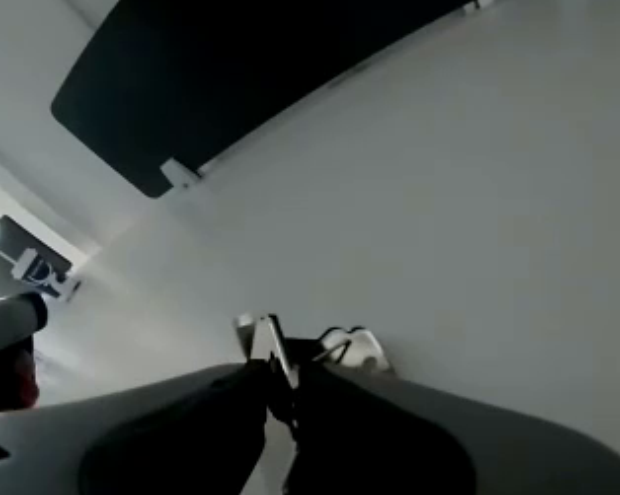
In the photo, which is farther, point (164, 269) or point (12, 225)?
point (12, 225)

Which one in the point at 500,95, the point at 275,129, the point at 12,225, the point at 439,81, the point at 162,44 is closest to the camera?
the point at 500,95

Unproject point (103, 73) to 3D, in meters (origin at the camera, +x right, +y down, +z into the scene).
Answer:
(-0.286, -0.238, 0.315)

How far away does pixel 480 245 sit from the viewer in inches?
6.04

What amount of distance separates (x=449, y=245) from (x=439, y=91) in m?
0.162

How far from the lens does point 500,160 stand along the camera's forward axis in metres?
0.170

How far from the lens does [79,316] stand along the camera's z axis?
47.4cm

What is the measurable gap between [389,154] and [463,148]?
6.0cm

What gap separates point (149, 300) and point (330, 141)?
0.951 feet

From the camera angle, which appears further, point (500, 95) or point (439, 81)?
point (439, 81)

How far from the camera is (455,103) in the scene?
22.0 cm

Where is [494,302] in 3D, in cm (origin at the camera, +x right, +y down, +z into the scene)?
(8.9, 2.8, 13.4)

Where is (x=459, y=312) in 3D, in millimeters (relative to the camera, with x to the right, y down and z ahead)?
(74, 33, 142)

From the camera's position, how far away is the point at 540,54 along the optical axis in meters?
0.189

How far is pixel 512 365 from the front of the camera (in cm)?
11.6

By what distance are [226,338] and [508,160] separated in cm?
23.7

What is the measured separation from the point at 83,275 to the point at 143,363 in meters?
0.518

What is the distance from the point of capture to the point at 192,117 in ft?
1.237

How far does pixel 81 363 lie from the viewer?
0.359 meters

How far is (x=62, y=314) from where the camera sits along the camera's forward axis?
55.7 centimetres

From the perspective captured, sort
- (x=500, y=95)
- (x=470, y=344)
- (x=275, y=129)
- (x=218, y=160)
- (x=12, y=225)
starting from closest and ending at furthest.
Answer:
(x=470, y=344)
(x=500, y=95)
(x=275, y=129)
(x=218, y=160)
(x=12, y=225)

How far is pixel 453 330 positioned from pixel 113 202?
29.14 inches
